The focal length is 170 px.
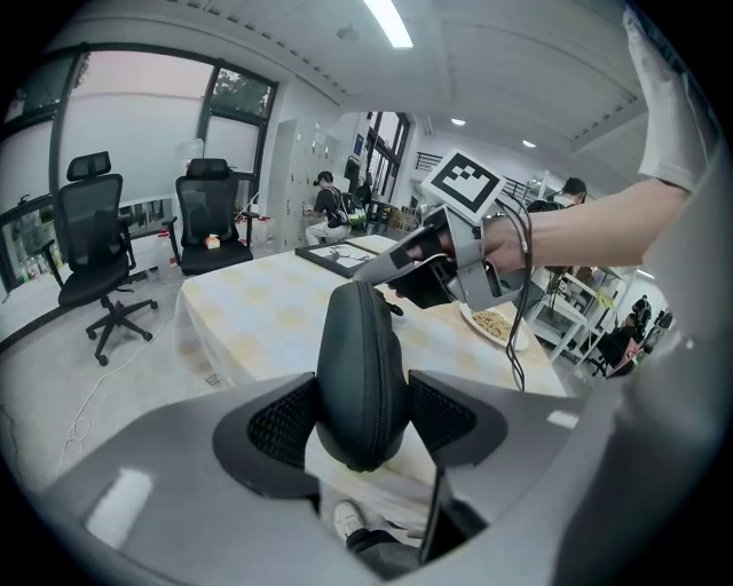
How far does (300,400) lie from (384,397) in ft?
0.155

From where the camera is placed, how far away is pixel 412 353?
19.2 cm

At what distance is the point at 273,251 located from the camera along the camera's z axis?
2.356 m

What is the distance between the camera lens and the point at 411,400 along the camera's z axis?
3.88 inches

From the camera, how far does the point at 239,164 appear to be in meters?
1.815

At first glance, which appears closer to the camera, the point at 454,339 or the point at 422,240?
the point at 422,240

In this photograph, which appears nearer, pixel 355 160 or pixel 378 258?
pixel 378 258

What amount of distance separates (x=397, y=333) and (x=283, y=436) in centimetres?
17.4

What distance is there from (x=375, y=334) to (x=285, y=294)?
0.585 feet

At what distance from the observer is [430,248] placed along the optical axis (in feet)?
0.535

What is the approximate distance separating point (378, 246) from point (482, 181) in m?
0.505

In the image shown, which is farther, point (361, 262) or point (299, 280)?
point (361, 262)

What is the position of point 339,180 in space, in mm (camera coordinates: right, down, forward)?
(-392, -1950, 2757)

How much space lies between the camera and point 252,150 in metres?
1.849

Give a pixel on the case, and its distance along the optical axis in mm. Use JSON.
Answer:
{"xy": [360, 367], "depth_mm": 93}

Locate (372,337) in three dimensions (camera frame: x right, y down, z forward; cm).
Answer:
(0.7, 2.9, 10.2)

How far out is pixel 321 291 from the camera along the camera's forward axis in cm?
26.6

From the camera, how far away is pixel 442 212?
140mm
